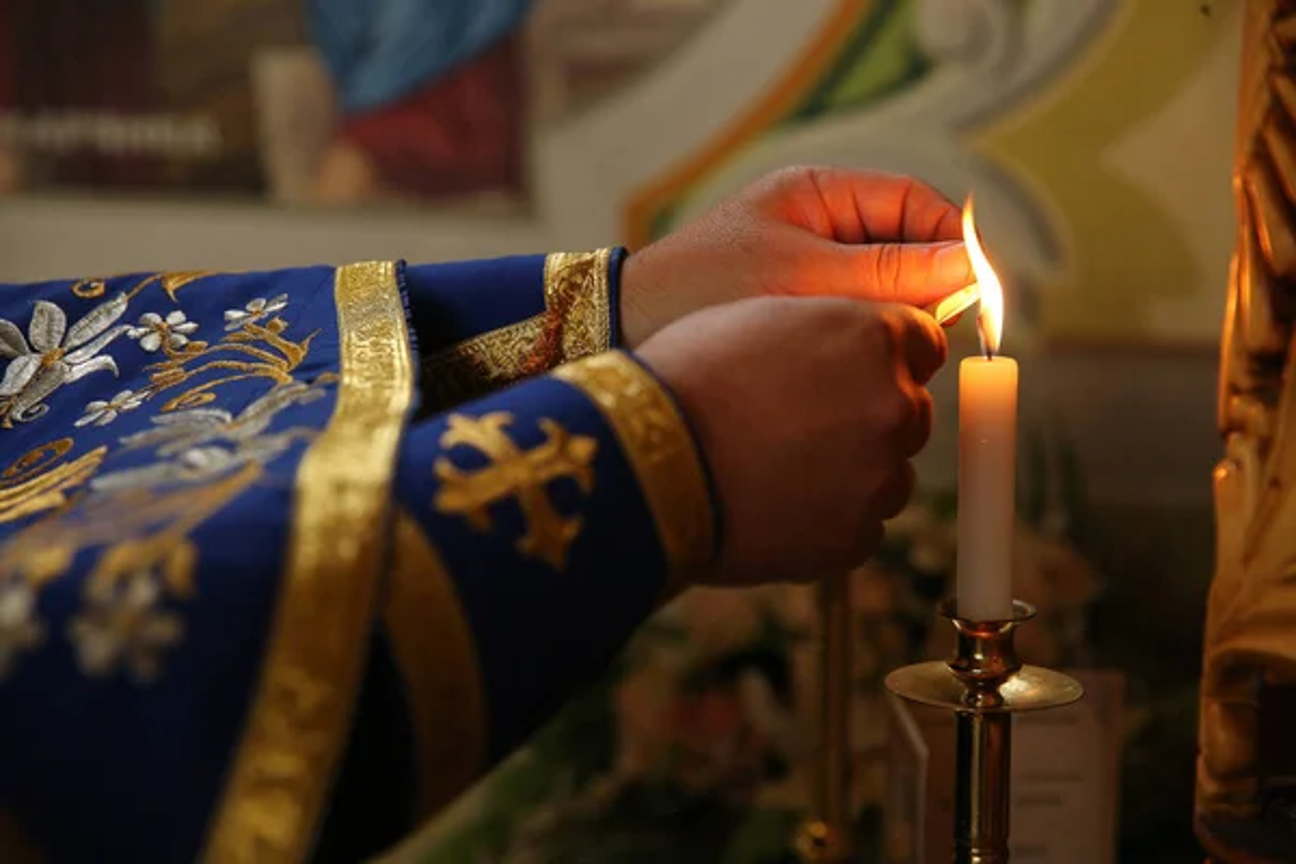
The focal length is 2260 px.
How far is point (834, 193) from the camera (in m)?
0.970
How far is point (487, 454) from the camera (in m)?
0.728
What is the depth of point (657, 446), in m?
0.744
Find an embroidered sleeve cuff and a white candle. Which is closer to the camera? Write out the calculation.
Embroidered sleeve cuff: pixel (538, 543), depth ≈ 72.0 cm
White candle: pixel (988, 456), depth ≈ 82.6 cm
Depths: 72.0 < 82.6
Closer: embroidered sleeve cuff
